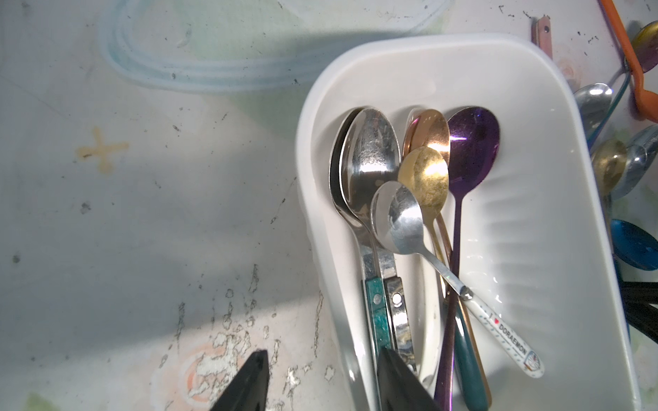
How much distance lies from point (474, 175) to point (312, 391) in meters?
0.17

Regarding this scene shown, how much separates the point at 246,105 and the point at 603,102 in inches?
12.99

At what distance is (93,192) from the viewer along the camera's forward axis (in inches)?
4.95

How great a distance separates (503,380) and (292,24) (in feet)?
0.93

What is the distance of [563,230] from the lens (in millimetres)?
147

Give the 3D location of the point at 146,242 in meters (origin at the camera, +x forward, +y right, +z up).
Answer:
(0.130, -0.103, -0.019)

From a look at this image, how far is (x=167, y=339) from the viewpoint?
0.13 metres

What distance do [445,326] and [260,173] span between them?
156 mm

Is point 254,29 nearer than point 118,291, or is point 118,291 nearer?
point 118,291

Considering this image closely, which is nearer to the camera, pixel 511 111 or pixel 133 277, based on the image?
pixel 133 277

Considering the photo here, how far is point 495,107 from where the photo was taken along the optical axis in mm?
159

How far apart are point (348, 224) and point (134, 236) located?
124 mm

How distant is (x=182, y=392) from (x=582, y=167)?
0.838 feet

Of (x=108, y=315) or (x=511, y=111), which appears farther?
(x=511, y=111)

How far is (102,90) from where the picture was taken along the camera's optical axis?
13.1 centimetres

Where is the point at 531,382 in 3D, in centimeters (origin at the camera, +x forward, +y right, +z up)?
(17.0, 14.8, -12.1)

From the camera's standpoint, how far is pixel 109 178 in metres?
0.13

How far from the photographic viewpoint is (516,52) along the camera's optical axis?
0.13 m

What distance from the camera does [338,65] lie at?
0.10m

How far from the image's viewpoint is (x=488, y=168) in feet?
0.55

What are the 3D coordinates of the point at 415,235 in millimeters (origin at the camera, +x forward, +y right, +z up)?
(129, 47, -15)
